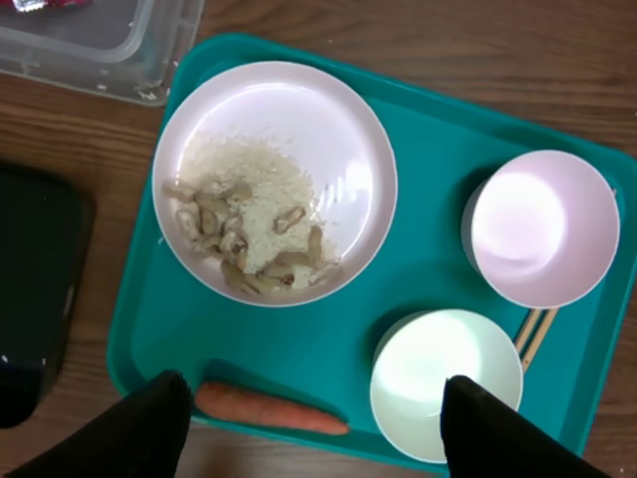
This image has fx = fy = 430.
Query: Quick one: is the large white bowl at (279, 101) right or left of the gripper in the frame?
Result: left
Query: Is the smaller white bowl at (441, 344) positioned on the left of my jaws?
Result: No
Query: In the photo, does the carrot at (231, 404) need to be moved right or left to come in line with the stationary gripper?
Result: right
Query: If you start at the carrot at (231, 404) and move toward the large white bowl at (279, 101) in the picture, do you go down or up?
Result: up
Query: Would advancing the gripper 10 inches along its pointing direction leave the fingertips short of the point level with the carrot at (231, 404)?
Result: No
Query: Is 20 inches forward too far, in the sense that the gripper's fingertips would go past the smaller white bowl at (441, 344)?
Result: Yes
